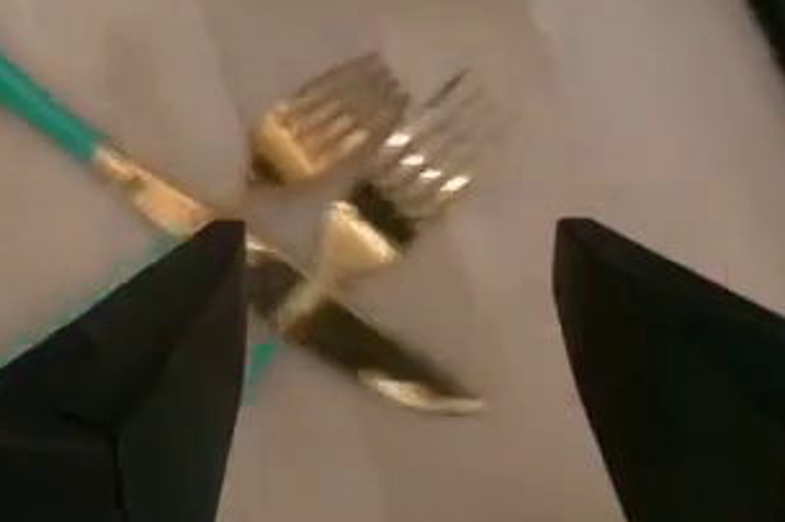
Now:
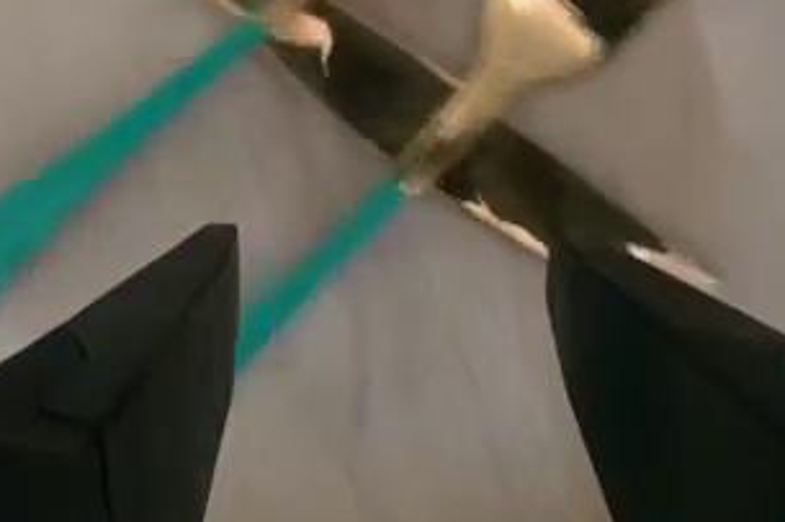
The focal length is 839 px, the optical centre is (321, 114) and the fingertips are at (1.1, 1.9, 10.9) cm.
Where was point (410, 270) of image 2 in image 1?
[281, 401]
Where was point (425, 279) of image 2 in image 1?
[291, 409]
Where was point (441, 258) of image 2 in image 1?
[303, 393]
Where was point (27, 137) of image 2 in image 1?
[15, 314]
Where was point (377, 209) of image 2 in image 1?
[257, 356]
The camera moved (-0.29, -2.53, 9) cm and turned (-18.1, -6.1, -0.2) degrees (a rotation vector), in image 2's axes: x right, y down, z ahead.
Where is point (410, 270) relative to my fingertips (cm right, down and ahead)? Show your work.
Match in image 1: (281, 401)
Lens distortion: small
Without the rotation = (281, 401) rotated by (18.1, 6.1, 0.2) degrees = (370, 125)
Parallax in y = 125 - 270 = -145 px
Pixels from centre = 125 - 114 = 11 px
Depth = (focal length × move down - pixels from centre × move ahead) / parallax = (839 × (-2.53) - 11 × 9) / (-145) = (-2122.67 - 99) / (-145) = -2221.67 / (-145) = 15.3 cm
Right of the camera = (x - centre x) × depth / focal length = (410 - 321) × 15.3 / 839 = 1.6 cm
Down from the camera = (y - centre y) × depth / focal length = (270 - 114) × 15.3 / 839 = 2.8 cm
From the fingertips = (right, down, depth) - fingertips = (1.6, 2.8, 15.3) - (1.1, 1.9, 10.9) = (0.5, 0.9, 4.4) cm
Is that point where the fingertips would close? no
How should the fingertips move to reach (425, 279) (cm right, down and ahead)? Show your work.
Match in image 1: (291, 409)
Lens distortion: small
Without the rotation = (291, 409) rotated by (18.1, 6.1, 0.2) degrees = (380, 133)
Parallax in y = 133 - 279 = -146 px
Pixels from centre = 133 - 114 = 19 px
Depth = (focal length × move down - pixels from centre × move ahead) / parallax = (839 × (-2.53) - 19 × 9) / (-146) = (-2122.67 - 171) / (-146) = -2293.67 / (-146) = 15.7 cm
Right of the camera = (x - centre x) × depth / focal length = (425 - 321) × 15.7 / 839 = 1.9 cm
Down from the camera = (y - centre y) × depth / focal length = (279 - 114) × 15.7 / 839 = 3.1 cm
From the fingertips = (right, down, depth) - fingertips = (1.9, 3.1, 15.7) - (1.1, 1.9, 10.9) = (0.8, 1.2, 4.8) cm
Is that point where the fingertips would close? no
